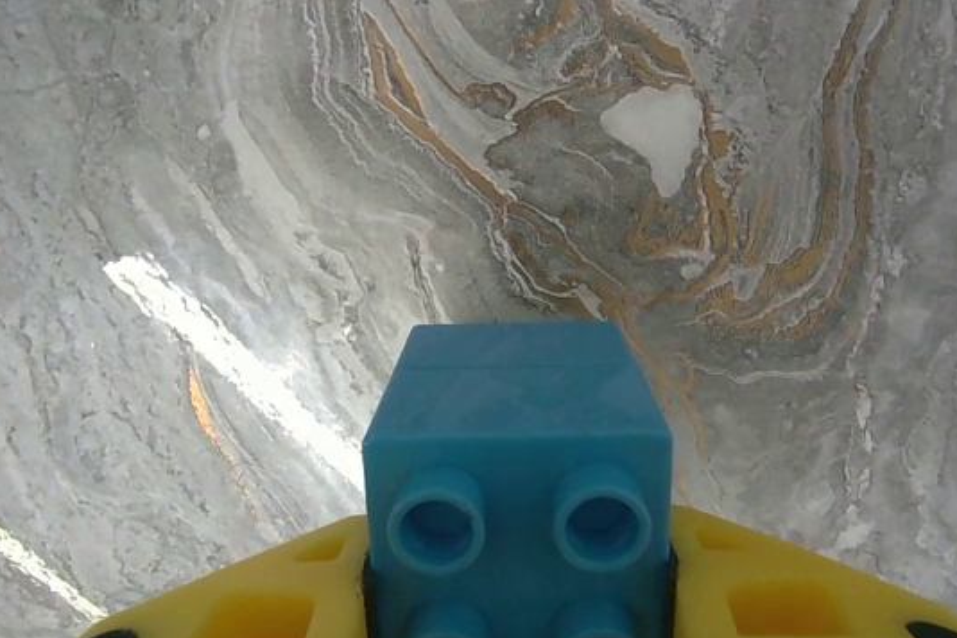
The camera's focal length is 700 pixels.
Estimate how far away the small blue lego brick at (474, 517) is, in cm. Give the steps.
Actual span ≈ 3.2 cm
Edge pixels: (368, 517), (669, 517)
Span in pixels = 669 - 368 = 301 px
Depth = focal length · actual span / span in pixels = 700 · 3.2 / 301 = 7.4 cm
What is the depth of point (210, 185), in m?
0.140
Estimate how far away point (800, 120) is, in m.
0.138
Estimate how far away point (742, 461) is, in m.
0.157
